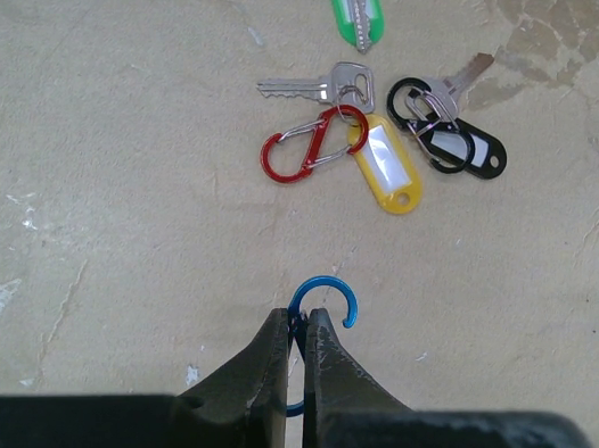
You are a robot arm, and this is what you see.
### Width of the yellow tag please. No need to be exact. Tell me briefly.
Maybe 22 millimeters.

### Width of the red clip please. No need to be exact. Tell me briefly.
Maybe 19 millimeters.

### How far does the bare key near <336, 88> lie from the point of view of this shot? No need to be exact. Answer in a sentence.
The bare key near <336, 88> sits about 201 millimeters away.

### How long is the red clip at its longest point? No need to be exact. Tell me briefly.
51 millimeters, roughly.

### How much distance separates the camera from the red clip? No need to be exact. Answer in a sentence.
I'd estimate 195 millimeters.

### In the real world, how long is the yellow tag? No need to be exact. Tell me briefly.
Looks like 41 millimeters.

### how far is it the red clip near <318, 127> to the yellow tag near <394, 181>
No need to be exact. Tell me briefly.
approx 43 millimeters

